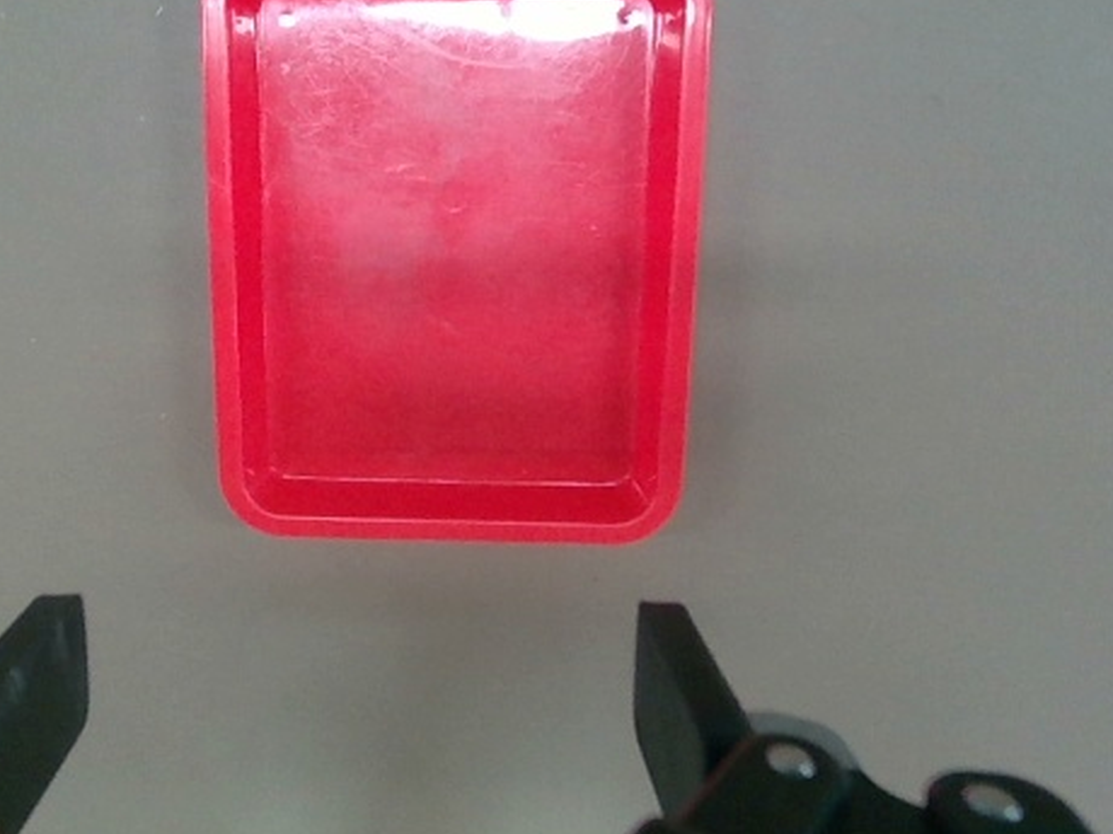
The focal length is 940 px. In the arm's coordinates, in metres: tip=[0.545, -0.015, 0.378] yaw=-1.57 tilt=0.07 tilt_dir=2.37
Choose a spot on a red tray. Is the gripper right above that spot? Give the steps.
Red tray: at (456, 126)
Where the gripper would land: (439, 275)
Error right in the image: about 0.011 m
Error up in the image: about 0.085 m
Image right, in the arm's axes = (cos(yaw), sin(yaw)) = (cos(-1.57), sin(-1.57)) = (0.001, -1.000)
Image up, in the arm's axes = (-sin(yaw), cos(yaw)) = (1.000, 0.001)
Move = error right * image right + error up * image up = 0.011 * (0.001, -1.000) + 0.085 * (1.000, 0.001) = (0.085, -0.011) m
Goal = tip + move = (0.545, -0.015) + (0.085, -0.011) = (0.630, -0.026) m
Length of the move = sqrt(0.085^2 + (-0.011)^2) = 0.086 m
Lined up (within 0.02 m)? 0.086 >= 0.02, so no
